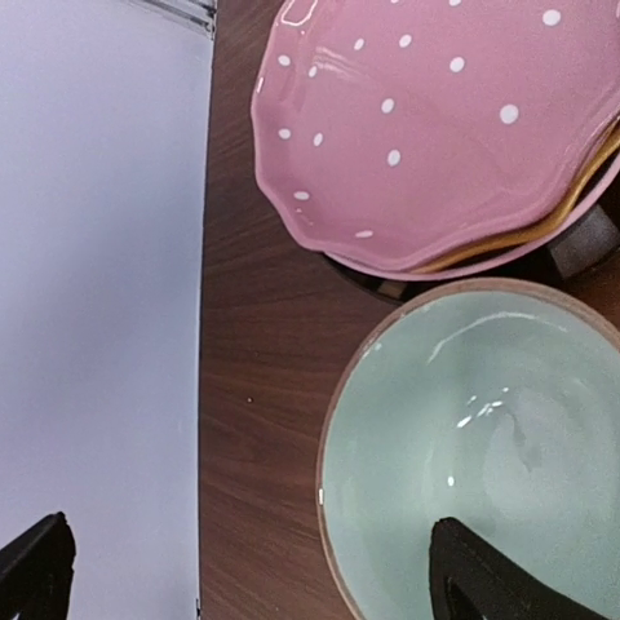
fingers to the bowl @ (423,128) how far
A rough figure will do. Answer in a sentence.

It measures 15cm.

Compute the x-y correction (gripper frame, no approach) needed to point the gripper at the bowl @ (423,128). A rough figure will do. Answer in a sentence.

It's 6cm to the right and 9cm up in the gripper's frame.

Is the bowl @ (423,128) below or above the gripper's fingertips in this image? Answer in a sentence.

The bowl @ (423,128) appears above the gripper's fingertips in the image.

